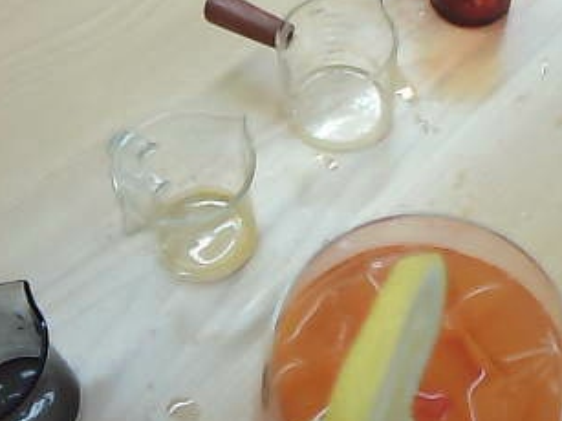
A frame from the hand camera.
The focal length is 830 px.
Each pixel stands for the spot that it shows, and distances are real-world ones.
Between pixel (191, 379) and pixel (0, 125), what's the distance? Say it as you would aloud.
Eighteen centimetres.

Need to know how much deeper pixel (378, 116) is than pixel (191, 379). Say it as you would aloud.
Seven centimetres.

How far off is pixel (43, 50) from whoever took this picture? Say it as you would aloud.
Forty-eight centimetres.

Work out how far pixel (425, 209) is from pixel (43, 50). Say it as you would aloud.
Twenty-three centimetres.

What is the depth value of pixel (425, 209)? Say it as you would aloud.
Forty-one centimetres.

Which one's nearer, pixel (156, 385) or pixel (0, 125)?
Pixel (156, 385).

